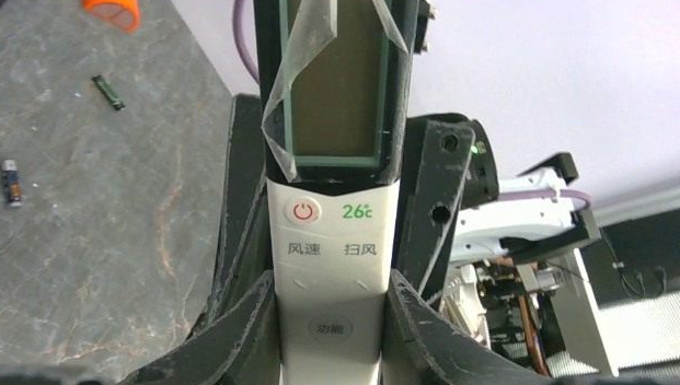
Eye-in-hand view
Of the two, the point at x=65, y=352 and the point at x=105, y=261, the farther is the point at x=105, y=261.
The camera depth at the point at x=165, y=2 is 69.7 cm.
The estimated depth of the point at x=222, y=347 from the camera is 8.2 cm.
The point at x=315, y=84 lies at roughly 10.1 cm from the camera.
